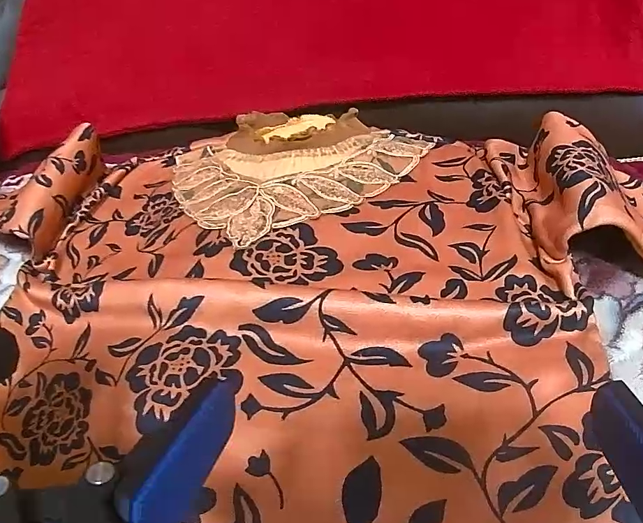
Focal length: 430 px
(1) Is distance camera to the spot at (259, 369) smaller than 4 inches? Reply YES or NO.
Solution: NO
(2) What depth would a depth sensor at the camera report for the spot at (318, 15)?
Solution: 20.6 inches
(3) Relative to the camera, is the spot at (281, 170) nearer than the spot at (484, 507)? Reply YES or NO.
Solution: NO
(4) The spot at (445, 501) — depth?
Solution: 6.9 inches
